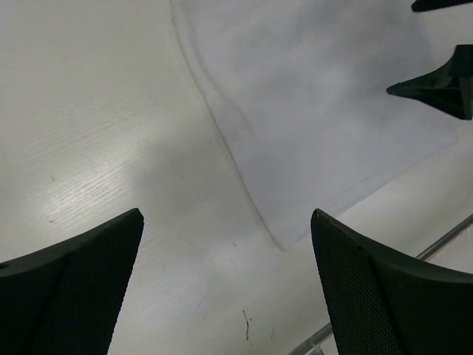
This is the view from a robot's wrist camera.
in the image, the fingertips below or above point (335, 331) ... Above
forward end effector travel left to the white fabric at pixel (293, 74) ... 23.9 centimetres
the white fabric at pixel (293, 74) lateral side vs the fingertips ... Right
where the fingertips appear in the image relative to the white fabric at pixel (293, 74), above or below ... Below
